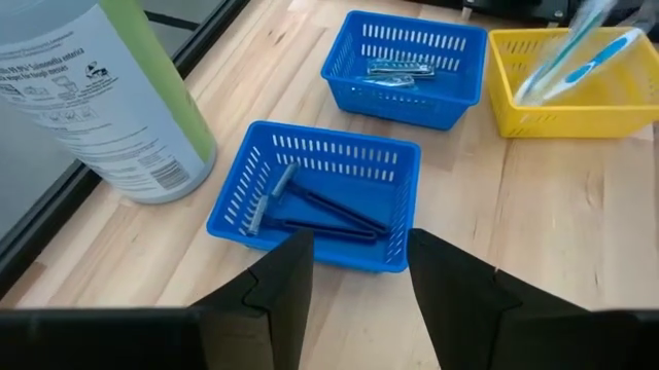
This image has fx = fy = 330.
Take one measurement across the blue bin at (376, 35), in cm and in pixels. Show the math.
Physical size ≈ 15.2 cm
Edges: (326, 60), (481, 81)
Size in pixels = √((481 - 326)² + (81 - 60)²) = 156 px
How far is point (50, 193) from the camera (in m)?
0.323
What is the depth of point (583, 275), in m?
0.276
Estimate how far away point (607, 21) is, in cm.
40.6
